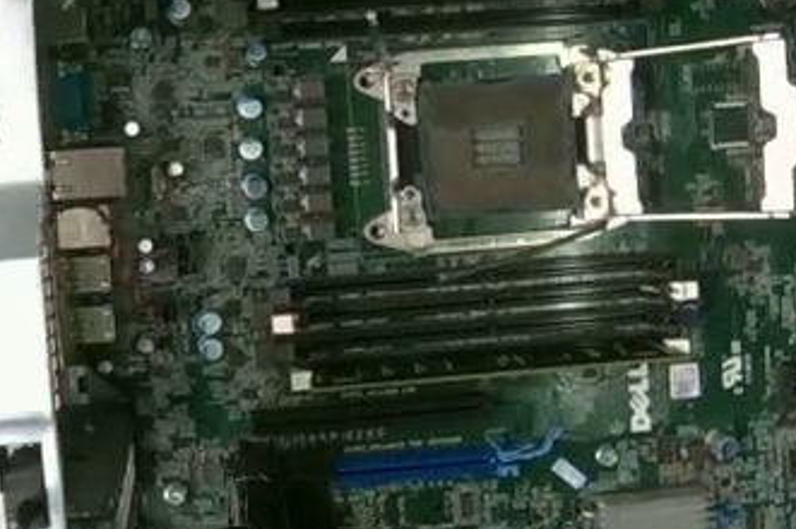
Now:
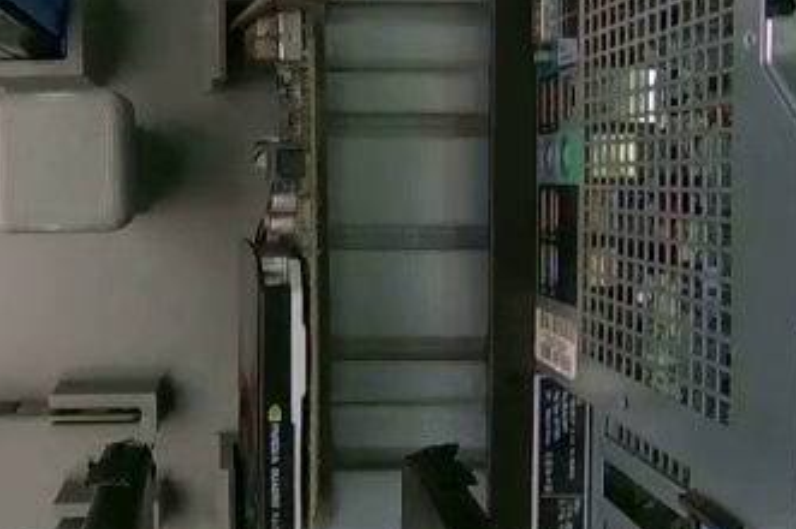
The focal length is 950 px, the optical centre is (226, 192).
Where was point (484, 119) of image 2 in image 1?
hidden
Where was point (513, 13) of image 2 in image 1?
hidden
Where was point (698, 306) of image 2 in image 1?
hidden
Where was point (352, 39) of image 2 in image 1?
out of view
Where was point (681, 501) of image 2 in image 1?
out of view
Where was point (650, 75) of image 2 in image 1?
hidden
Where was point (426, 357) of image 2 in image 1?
out of view
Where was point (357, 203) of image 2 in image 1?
out of view
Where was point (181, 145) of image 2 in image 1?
out of view
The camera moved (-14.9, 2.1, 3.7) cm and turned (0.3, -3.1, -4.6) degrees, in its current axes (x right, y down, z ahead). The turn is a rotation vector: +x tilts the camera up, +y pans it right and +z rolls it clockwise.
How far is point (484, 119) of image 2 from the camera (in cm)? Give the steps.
Same point in image 1: hidden, so can't triangulate
Depth by eye ≈ 33.7 cm
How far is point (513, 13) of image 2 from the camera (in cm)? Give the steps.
Same point in image 1: hidden, so can't triangulate
Depth by eye ≈ 31.6 cm
